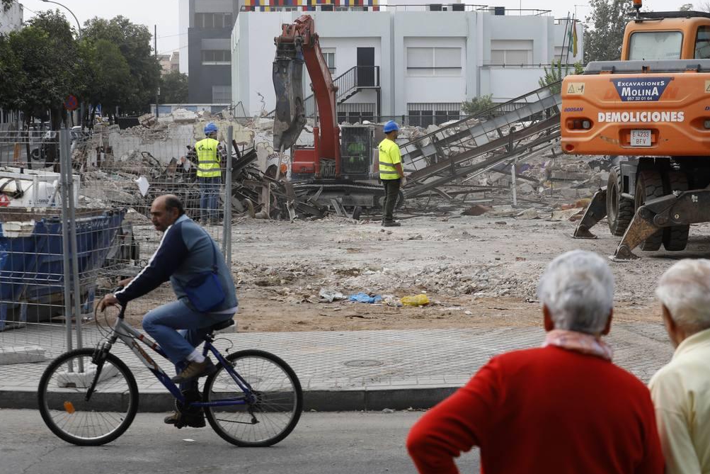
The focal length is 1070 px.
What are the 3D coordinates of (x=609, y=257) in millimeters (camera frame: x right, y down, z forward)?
(3627, 293, 15102)

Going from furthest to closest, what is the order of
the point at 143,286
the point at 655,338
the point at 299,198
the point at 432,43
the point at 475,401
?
the point at 432,43 > the point at 299,198 > the point at 655,338 > the point at 143,286 > the point at 475,401

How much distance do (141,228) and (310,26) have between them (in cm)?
1330

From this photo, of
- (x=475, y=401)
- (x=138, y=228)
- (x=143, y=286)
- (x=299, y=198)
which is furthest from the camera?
(x=299, y=198)

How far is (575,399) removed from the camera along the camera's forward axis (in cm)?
264

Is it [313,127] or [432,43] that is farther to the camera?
[432,43]

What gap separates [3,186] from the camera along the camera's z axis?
39.6ft

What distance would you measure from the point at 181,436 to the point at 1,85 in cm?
3509

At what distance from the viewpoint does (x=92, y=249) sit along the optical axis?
10.6 meters

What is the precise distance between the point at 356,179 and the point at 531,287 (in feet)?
43.7

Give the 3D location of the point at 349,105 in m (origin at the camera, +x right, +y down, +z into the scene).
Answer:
(-0.34, -7.93, 64.69)

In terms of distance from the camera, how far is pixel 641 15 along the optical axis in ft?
52.8

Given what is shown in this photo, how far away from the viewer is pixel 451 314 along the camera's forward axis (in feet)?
39.0

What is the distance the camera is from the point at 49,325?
10.9 m

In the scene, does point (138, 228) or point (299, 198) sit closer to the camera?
point (138, 228)

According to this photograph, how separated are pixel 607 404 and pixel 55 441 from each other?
5300 mm

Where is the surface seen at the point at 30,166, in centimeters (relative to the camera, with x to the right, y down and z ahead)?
(-372, -81, 1240)

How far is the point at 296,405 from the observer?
6916 millimetres

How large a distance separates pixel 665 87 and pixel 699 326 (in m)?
11.7

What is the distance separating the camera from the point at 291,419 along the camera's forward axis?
694 centimetres

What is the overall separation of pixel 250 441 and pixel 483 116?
23872mm

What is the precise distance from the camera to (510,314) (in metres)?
11.7

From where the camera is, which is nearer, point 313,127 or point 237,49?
point 313,127
